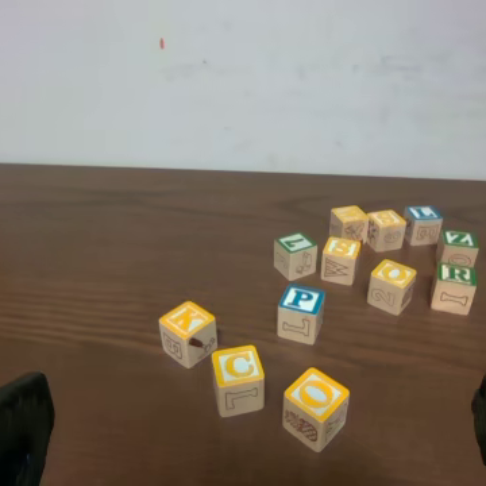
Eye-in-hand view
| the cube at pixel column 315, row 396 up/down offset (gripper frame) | 123 mm down. |
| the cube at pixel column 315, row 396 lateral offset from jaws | 33 mm to the right. |
